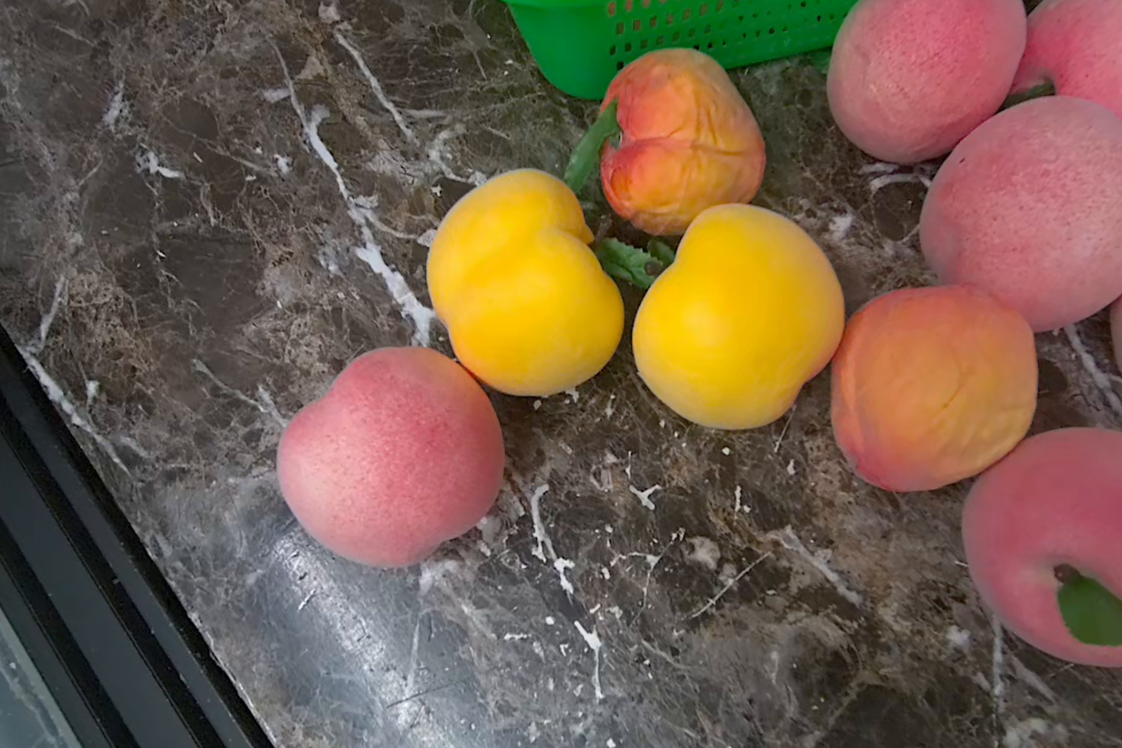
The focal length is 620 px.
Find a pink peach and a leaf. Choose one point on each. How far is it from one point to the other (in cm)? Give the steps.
Pink peach: pixel (388, 460), depth ≈ 21.6 cm
Leaf: pixel (1100, 621), depth ≈ 18.8 cm
Gap across the image ≈ 23.1 cm
Depth gap = 21.6 - 18.8 = 2.8 cm
Distance = √(gap across the image² + depth gap²) = √(23.1² + 2.8²) = 23.3 cm
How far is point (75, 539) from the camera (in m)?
0.292
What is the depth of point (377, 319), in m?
0.308
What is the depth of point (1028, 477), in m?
0.218
